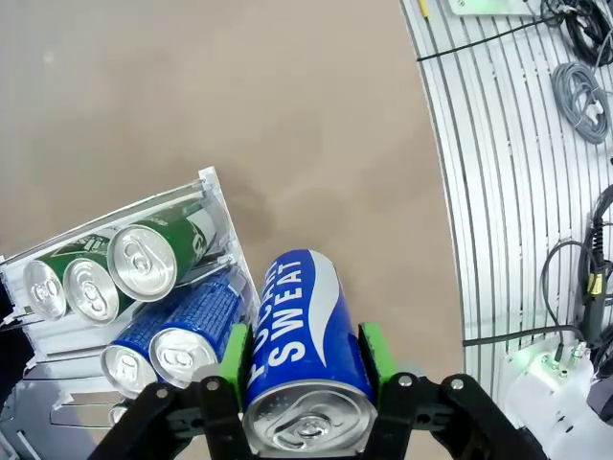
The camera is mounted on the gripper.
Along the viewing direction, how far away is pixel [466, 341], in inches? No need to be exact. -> Roughly 19 in.
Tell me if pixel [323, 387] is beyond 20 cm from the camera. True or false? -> False.
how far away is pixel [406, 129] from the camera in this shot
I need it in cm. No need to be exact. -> Roughly 32 cm.
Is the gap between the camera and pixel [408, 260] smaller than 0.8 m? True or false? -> True.
